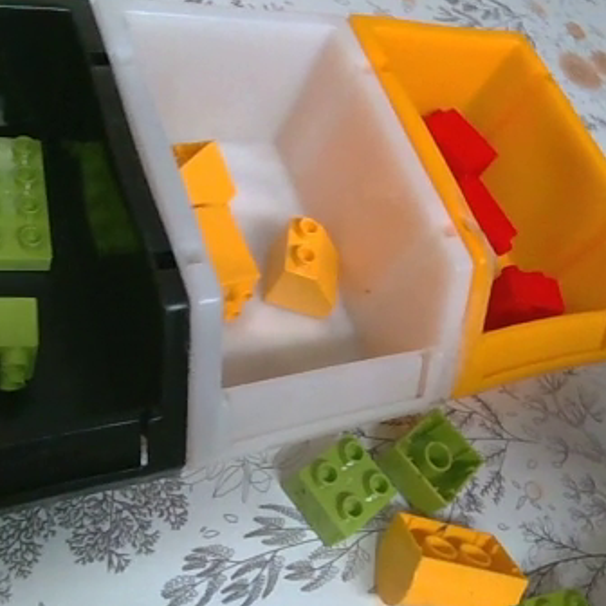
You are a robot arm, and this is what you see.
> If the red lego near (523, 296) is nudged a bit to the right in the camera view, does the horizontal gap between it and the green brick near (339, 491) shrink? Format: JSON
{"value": "no"}
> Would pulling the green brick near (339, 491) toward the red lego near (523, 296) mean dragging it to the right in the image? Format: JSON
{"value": "yes"}
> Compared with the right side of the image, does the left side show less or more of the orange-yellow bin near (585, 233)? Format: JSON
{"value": "less"}
